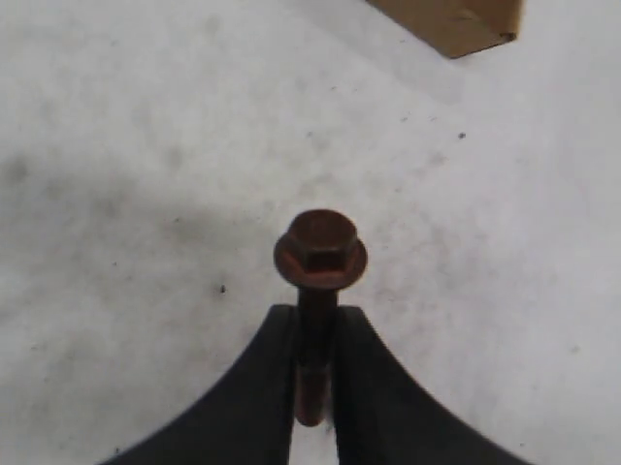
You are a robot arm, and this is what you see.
| measured depth of the rusty brown hex-head bolt at pixel (320,254) | 9.0 centimeters |
| range to the spot at (132,312) | 18.4 centimeters |
| depth reading for the spot at (551,84) | 37.4 centimeters |
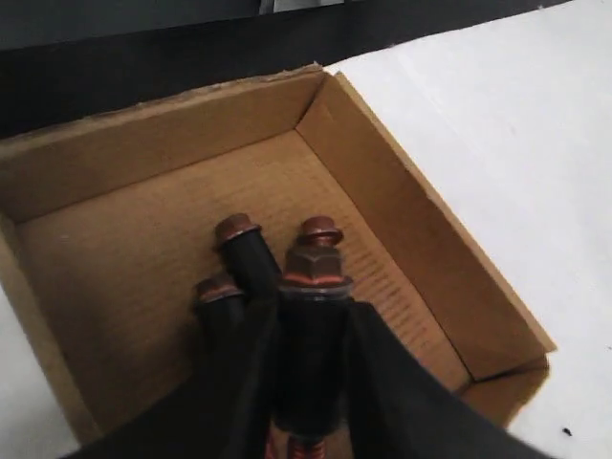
| measured depth of the open cardboard box at pixel (421,220) | 20.4 centimeters |
| range to the spot at (33,33) | 21.7 centimeters |
| depth reading for the spot at (183,244) | 18.7 centimeters |
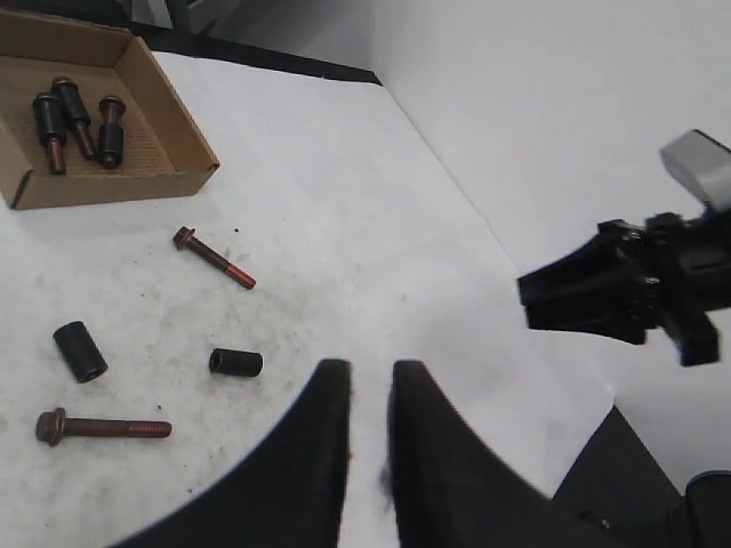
| measured depth of the box at pixel (173,114) | 49.3 centimeters |
| range to the spot at (442,370) | 57.2 centimeters |
| depth reading for the spot at (122,528) | 30.8 centimeters |
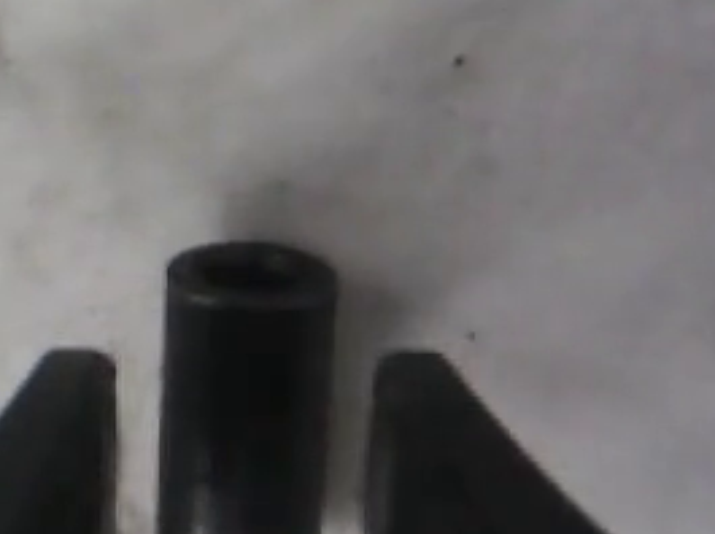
| measured depth of the black sleeve at pixel (244,422) | 13.8 centimeters |
| range to the spot at (265,529) | 14.3 centimeters |
| depth reading for the spot at (505,392) | 14.8 centimeters |
